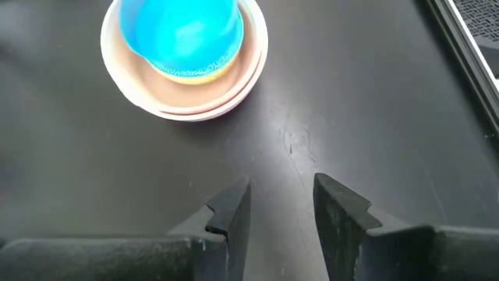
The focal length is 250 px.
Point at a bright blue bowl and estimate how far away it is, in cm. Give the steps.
Location: (184, 33)
Endpoints: (125, 39), (242, 39)
Span in the image = 242 - 125 = 117 px
Actual span ~ 12.5 cm
Depth = focal length * actual span / span in the image = 250 * 12.5 / 117 = 26.7 cm
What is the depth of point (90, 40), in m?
0.41
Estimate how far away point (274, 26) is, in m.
0.42
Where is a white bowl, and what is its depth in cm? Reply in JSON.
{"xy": [130, 85], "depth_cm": 28.6}
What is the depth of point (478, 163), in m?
0.38
